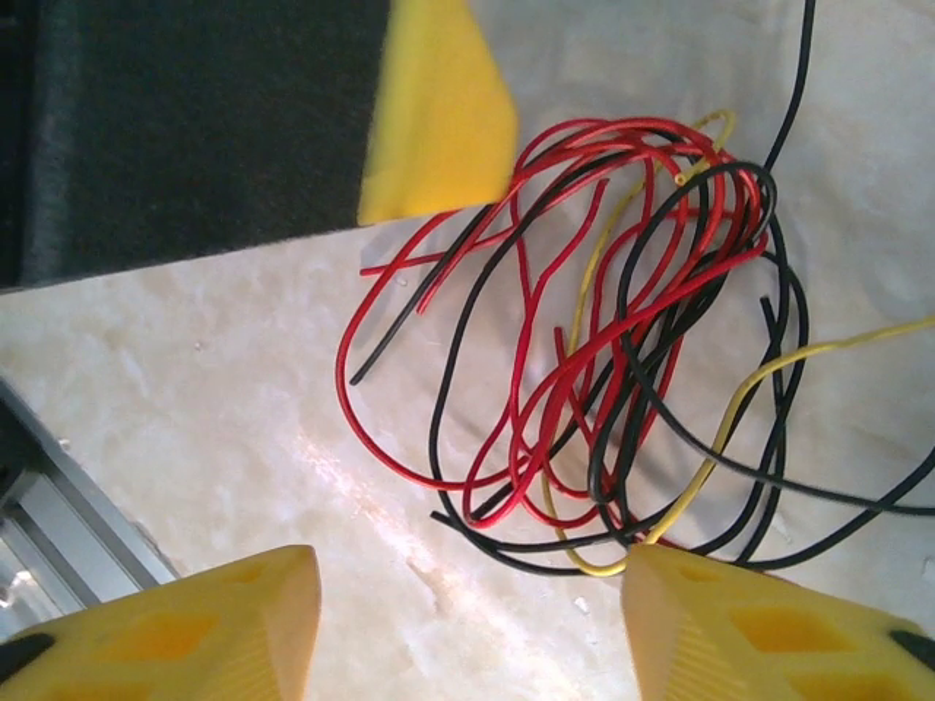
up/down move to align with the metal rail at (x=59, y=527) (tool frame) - Down 13.1 cm.
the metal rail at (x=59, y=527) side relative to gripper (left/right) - Left.
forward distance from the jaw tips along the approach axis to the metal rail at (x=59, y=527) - 15.4 cm.
